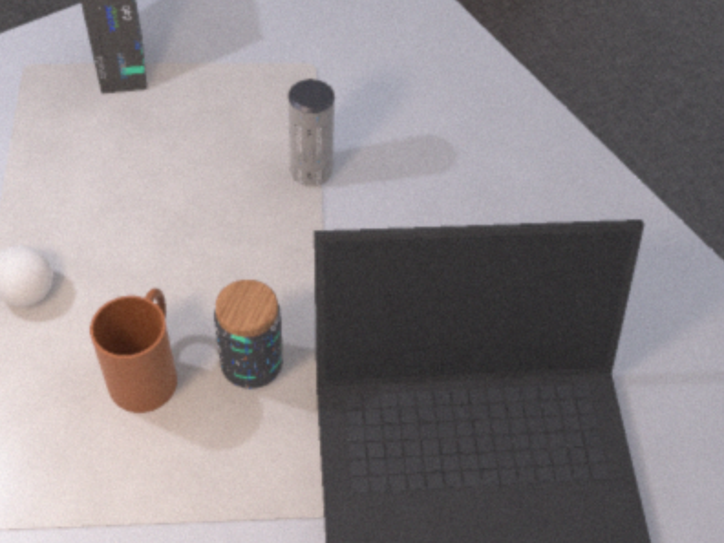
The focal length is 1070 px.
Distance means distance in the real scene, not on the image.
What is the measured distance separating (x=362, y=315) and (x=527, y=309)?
0.170 m

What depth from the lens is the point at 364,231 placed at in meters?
1.028

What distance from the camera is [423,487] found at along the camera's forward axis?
3.533 ft

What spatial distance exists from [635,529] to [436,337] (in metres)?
0.278

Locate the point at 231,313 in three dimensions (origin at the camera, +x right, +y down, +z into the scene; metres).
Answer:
(-0.129, 0.042, 1.062)

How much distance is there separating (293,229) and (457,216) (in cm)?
19.9

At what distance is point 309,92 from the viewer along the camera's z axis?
122.1 centimetres

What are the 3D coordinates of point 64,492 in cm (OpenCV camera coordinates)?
(-29.7, 22.1, 107.3)

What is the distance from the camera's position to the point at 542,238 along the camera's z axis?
104.6 cm

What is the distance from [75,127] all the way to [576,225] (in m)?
0.661

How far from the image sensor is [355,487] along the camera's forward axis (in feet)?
3.524

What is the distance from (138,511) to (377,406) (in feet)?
0.870

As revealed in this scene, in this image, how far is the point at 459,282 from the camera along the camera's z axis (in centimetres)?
107.1

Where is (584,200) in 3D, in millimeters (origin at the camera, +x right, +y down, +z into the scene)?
(274, -88, 1324)

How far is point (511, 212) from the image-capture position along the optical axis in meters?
1.308

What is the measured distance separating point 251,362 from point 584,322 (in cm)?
34.8

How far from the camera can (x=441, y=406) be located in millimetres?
1132

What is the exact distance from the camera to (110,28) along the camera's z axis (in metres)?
1.306
